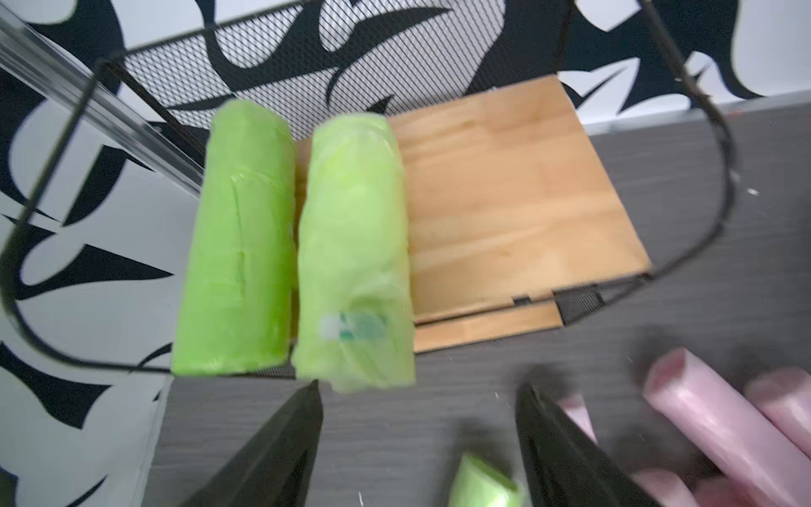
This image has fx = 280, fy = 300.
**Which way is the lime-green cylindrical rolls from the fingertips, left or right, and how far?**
9.1cm to the left.

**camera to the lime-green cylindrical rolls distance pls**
14.6cm.

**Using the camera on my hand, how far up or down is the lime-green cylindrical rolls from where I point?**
2.1cm up.

